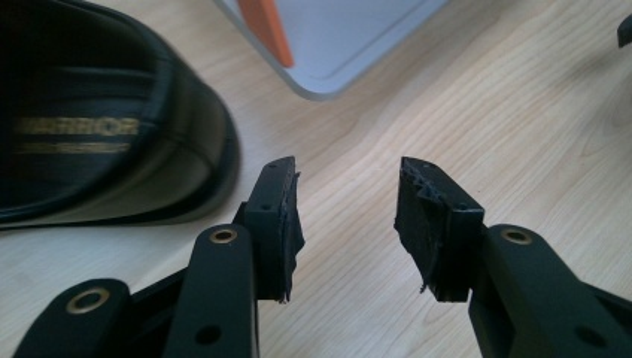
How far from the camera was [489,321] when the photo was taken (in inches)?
2.76

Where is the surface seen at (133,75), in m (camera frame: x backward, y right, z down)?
(-0.150, -0.085, -0.048)

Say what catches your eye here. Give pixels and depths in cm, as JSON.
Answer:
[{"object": "orange post", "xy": [263, 23], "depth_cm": 18.2}]

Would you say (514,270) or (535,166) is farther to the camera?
(535,166)

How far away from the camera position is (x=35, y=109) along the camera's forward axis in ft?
0.47

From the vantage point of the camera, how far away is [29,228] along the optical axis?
17.0 cm

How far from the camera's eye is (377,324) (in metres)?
0.20

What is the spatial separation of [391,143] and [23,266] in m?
0.22

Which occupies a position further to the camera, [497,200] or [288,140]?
[497,200]

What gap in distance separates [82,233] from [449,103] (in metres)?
0.25

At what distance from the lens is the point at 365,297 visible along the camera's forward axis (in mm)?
200

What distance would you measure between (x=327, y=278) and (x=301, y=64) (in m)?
0.14

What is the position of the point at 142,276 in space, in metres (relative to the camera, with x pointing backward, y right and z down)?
(-0.177, -0.095, 0.053)

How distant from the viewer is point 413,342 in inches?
7.94

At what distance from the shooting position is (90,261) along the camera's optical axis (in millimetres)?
173

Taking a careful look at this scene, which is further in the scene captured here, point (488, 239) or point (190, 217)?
point (190, 217)

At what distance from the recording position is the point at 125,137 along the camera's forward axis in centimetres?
14.9

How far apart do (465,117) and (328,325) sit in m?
0.17
